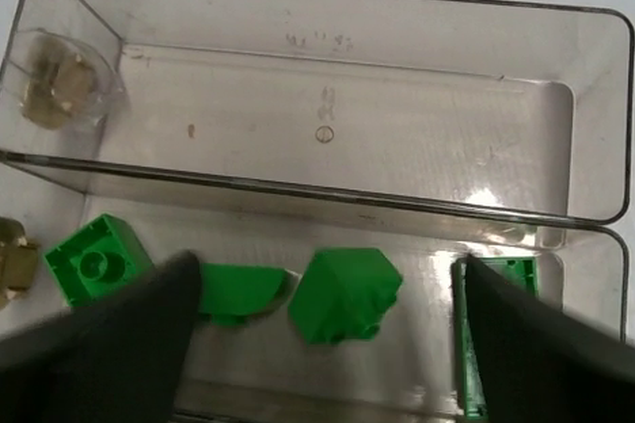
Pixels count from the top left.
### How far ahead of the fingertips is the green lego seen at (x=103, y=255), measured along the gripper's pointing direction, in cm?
4.3

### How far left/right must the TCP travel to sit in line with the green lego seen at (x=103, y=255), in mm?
left by 99

